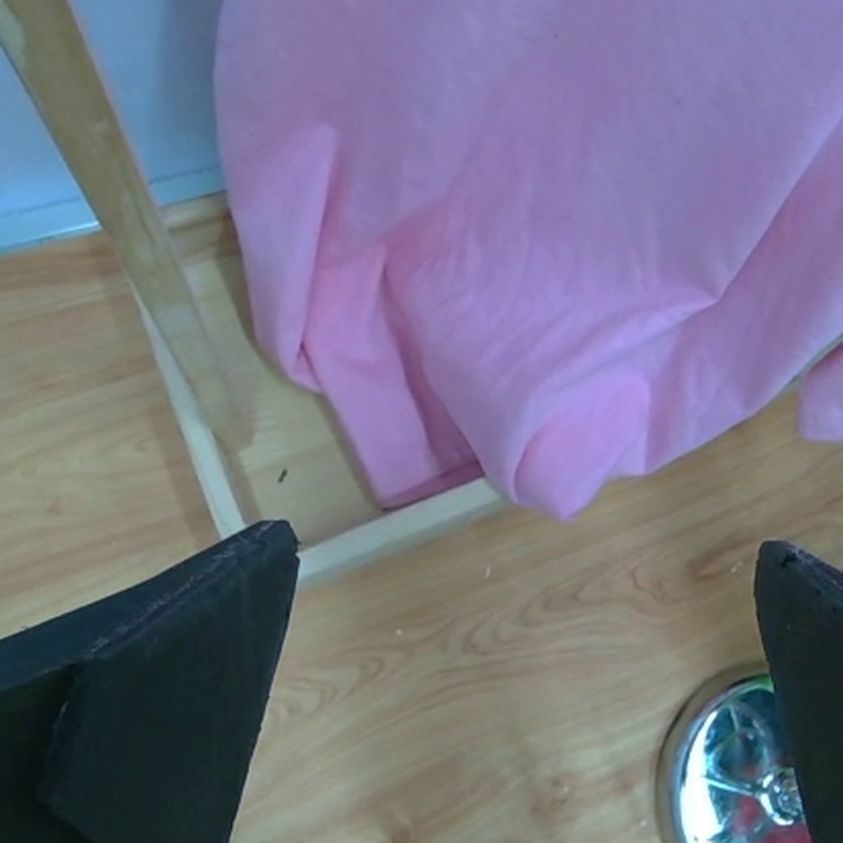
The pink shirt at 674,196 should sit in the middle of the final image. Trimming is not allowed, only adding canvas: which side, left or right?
right
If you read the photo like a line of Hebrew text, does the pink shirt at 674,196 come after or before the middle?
before
